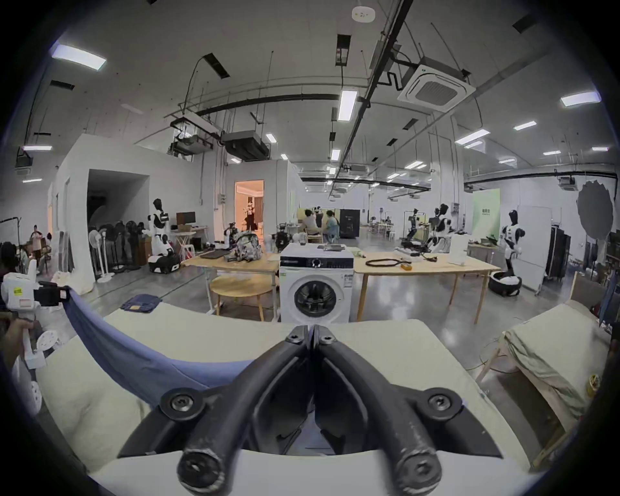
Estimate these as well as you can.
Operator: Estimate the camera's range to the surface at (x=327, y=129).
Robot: The surface at (x=327, y=129) sits about 7.30m away.
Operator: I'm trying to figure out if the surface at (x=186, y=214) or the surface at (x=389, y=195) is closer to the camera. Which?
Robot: The surface at (x=186, y=214) is in front.
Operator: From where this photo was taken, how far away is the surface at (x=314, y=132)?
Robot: Roughly 7.58m.
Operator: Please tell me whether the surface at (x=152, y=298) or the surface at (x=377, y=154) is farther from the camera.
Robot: Probably the surface at (x=377, y=154).
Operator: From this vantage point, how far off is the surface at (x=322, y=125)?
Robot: 6.92m, roughly.
